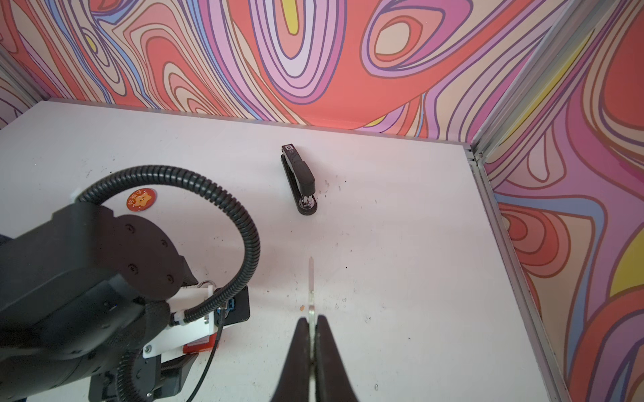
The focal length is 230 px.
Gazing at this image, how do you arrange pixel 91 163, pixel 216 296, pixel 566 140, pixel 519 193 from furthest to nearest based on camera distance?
pixel 91 163, pixel 519 193, pixel 566 140, pixel 216 296

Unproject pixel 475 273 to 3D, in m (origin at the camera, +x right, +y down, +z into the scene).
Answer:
(0.266, 0.110, 0.360)

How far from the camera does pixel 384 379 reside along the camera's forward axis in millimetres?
285

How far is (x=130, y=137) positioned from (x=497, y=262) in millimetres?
792

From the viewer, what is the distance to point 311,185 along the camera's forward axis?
0.38 metres

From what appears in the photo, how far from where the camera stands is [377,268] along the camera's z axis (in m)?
0.36

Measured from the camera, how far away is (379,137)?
1.778ft

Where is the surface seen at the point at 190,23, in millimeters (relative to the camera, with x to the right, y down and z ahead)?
(-245, -343, 465)

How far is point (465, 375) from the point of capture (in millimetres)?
288

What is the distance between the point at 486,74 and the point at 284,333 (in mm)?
572

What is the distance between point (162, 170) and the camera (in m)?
0.12

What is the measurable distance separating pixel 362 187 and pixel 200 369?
0.38 metres

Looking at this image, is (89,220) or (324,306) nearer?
(89,220)

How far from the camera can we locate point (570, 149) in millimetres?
350

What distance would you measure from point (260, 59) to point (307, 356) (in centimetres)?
55.1

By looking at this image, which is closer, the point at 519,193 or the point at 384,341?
the point at 384,341

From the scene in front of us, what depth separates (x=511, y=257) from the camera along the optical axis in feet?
1.36
